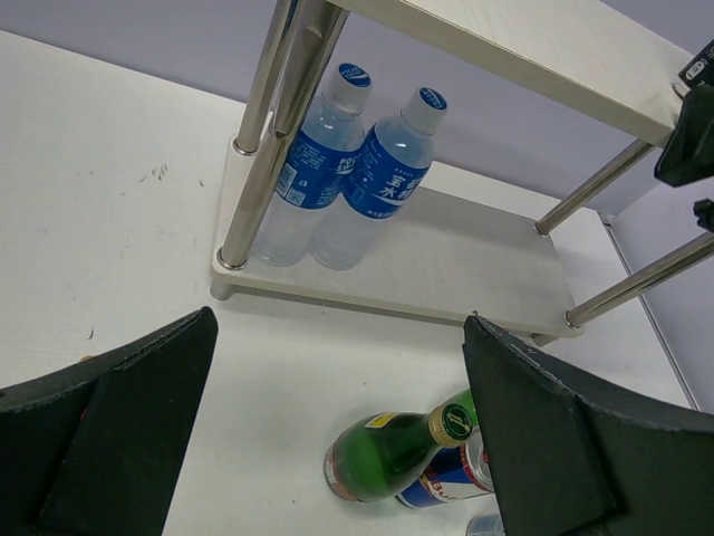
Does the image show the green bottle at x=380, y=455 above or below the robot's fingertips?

below

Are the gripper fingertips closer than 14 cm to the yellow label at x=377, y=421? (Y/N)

N

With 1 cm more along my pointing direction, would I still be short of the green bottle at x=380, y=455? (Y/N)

Y

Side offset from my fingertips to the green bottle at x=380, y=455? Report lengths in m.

right: 0.026

